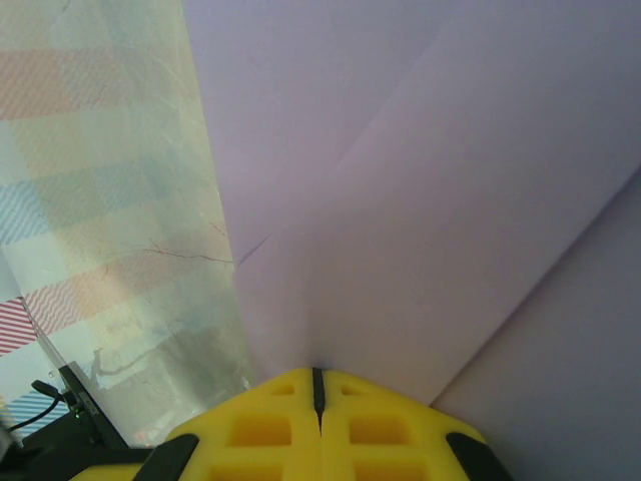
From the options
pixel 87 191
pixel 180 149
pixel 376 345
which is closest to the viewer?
pixel 376 345

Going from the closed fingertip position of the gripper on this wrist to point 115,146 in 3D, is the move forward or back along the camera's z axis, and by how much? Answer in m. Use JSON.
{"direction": "forward", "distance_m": 0.037}

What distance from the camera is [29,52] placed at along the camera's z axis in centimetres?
15.7

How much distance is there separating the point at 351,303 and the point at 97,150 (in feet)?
0.390

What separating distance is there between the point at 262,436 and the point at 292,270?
3.3 cm

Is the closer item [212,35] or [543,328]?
[543,328]

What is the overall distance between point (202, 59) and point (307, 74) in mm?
30

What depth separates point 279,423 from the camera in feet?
0.232

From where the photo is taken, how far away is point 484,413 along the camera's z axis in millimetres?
64

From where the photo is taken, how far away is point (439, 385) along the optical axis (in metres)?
0.068

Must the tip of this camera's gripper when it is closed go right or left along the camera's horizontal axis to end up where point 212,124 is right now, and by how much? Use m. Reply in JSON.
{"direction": "left", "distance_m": 0.024}

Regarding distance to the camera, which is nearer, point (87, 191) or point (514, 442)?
point (514, 442)

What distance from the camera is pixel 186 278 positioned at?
12.8 centimetres

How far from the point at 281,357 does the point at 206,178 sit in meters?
0.049

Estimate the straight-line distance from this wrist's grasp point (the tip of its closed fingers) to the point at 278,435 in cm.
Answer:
2.3

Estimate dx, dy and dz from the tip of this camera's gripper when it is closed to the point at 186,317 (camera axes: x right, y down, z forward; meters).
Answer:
(-0.047, -0.008, 0.047)

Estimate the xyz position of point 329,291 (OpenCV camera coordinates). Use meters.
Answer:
(0.003, 0.010, 0.079)

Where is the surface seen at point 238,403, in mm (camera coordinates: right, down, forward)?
(-14, 30, 73)

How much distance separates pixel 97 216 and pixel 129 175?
55 mm

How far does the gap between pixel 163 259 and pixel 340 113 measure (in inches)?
3.81

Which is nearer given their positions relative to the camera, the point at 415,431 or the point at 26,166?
the point at 415,431

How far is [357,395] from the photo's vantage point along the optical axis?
76 mm

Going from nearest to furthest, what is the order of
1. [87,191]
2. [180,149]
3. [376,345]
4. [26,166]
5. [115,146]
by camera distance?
[376,345]
[180,149]
[115,146]
[87,191]
[26,166]

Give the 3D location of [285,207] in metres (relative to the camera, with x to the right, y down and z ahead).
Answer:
(-0.006, -0.007, 0.079)

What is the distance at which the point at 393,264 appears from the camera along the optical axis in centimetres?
6.6

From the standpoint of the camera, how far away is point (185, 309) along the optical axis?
5.43 inches

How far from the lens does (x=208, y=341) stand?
13.3cm
